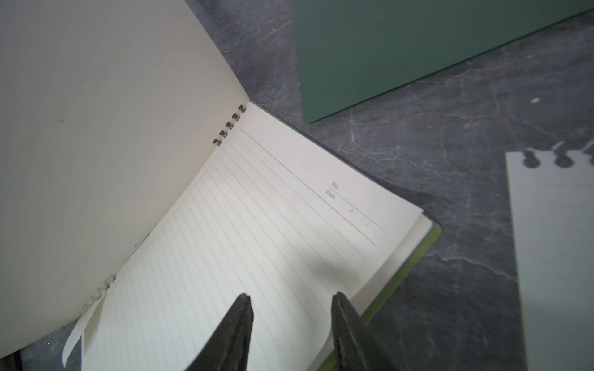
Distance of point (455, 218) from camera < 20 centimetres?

yes

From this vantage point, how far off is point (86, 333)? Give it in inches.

About 7.6 inches.

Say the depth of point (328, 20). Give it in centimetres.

Close to 19.2 centimetres.

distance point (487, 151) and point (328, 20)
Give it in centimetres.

roughly 16.7 centimetres

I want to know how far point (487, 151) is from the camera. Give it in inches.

It's about 4.0 inches away.

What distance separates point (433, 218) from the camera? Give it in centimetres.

Close to 10.3 centimetres.

